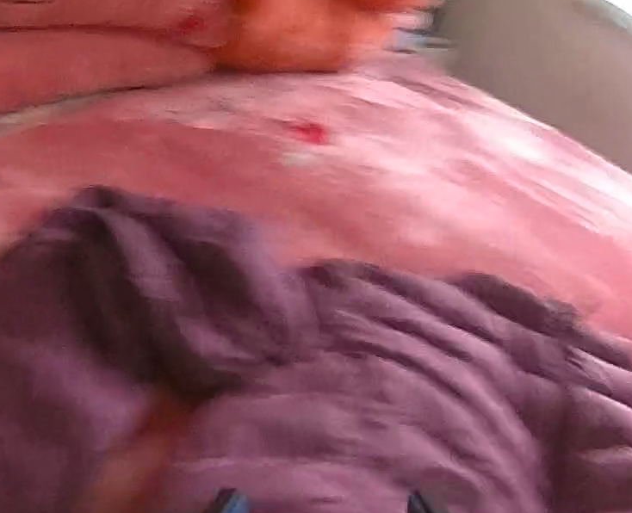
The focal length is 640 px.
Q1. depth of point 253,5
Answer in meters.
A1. 0.770

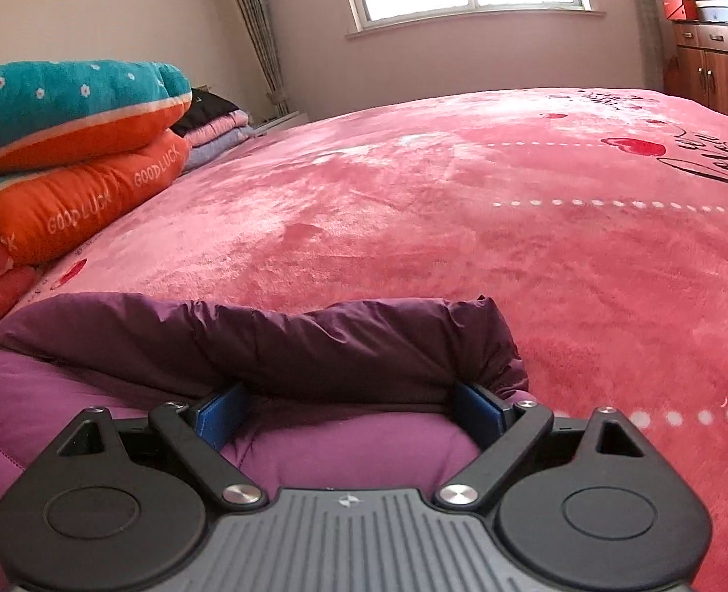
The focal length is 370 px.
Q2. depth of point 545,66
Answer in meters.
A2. 1.515

